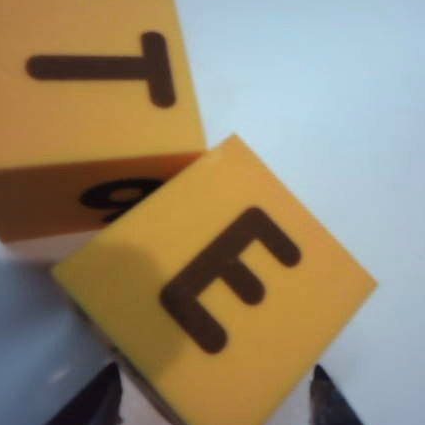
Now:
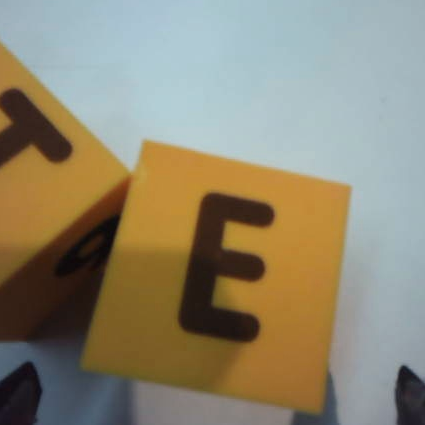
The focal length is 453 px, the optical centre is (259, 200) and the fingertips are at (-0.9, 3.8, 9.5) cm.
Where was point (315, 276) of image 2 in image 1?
[302, 337]
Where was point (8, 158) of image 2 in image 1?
[120, 78]
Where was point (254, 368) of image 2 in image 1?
[199, 380]
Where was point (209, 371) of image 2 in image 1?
[156, 355]
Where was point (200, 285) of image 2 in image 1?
[198, 275]
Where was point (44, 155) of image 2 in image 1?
[149, 94]
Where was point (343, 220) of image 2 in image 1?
[356, 306]
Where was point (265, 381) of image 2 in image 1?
[200, 400]
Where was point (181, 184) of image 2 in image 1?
[239, 185]
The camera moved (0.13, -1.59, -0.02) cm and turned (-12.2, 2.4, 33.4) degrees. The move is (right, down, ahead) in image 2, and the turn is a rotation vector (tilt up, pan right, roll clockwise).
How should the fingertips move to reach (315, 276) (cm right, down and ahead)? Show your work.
Match in image 1: (302, 337)
Lens distortion: small
Corrected for the turn = (302, 337) rotated by (12.2, -2.4, -33.4) degrees = (322, 203)
Shift in y = 203 - 276 = -73 px
Pixels from centre = 203 - 200 = 3 px
Depth = (focal length · move down - pixels from centre · move ahead) / shift = (453 · (-1.59) - 3 · (-0.02)) / (-73) = (-720.27 - (-0.06)) / (-73) = -720.21 / (-73) = 9.9 cm
Right of the camera = (x - centre x) · depth / focal length = (315 - 259) · 9.9 / 453 = 1.2 cm
Down from the camera = (y - centre y) · depth / focal length = (276 - 200) · 9.9 / 453 = 1.7 cm
From the fingertips = (right, down, depth) - fingertips = (1.2, 1.7, 9.9) - (-0.9, 3.8, 9.5) = (2.1, -2.1, 0.4) cm
If I closed now, would that point be between the fingertips? maybe
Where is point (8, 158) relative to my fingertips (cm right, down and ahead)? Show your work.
Match in image 1: (120, 78)
Lens distortion: small
Corrected for the turn = (120, 78) rotated by (12.2, -2.4, -33.4) degrees = (14, 84)
Shift in y = 84 - 158 = -74 px
Pixels from centre = 84 - 200 = -116 px
Depth = (focal length · move down - pixels from centre · move ahead) / shift = (453 · (-1.59) - (-116) · (-0.02)) / (-74) = (-720.27 - 2.32) / (-74) = -722.59 / (-74) = 9.8 cm
Right of the camera = (x - centre x) · depth / focal length = (8 - 259) · 9.8 / 453 = -5.4 cm
Down from the camera = (y - centre y) · depth / focal length = (158 - 200) · 9.8 / 453 = -0.9 cm
From the fingertips = (right, down, depth) - fingertips = (-5.4, -0.9, 9.8) - (-0.9, 3.8, 9.5) = (-4.5, -4.7, 0.3) cm
If I closed now, would that point be between the fingertips? no
